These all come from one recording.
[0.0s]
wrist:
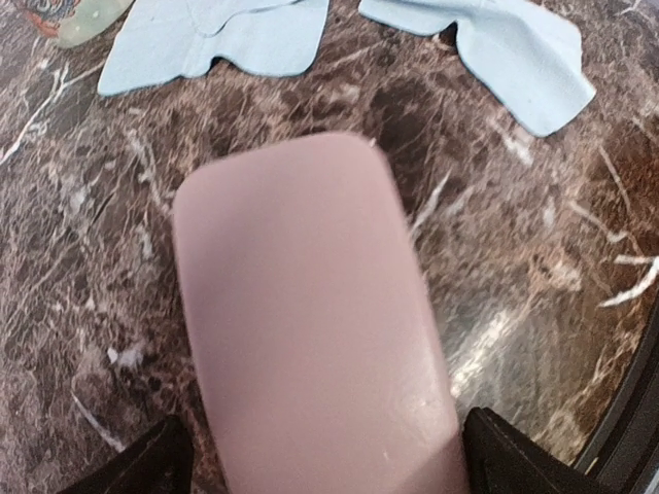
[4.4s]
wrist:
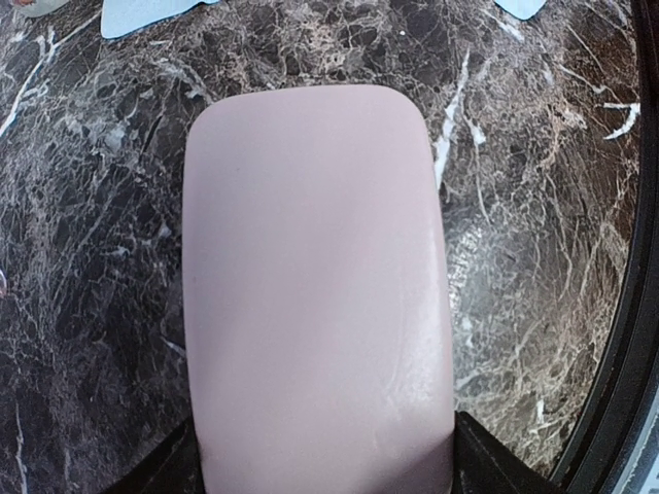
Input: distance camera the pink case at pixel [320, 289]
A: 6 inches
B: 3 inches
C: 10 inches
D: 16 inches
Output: B
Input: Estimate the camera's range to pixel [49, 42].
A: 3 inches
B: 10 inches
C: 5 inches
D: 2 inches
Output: C
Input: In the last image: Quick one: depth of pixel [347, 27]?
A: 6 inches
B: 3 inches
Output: A
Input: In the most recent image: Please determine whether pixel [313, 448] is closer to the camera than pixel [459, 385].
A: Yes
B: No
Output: A
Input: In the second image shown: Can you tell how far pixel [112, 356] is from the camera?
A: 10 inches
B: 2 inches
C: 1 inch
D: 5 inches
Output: D
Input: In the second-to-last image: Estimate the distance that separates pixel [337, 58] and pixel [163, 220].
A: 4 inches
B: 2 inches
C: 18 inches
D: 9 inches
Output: A
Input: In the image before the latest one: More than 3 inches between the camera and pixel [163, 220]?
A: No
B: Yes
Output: B
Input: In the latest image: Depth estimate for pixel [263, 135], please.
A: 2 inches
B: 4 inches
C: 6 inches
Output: B
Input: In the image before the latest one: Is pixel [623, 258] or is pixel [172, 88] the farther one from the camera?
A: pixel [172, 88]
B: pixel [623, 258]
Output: A
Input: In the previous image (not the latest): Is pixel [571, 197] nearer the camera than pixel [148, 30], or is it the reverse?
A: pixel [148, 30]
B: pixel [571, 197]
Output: B
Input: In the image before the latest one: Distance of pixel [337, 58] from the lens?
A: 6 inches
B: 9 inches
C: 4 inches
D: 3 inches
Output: A
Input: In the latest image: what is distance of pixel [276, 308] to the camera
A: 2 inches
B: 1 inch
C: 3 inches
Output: C
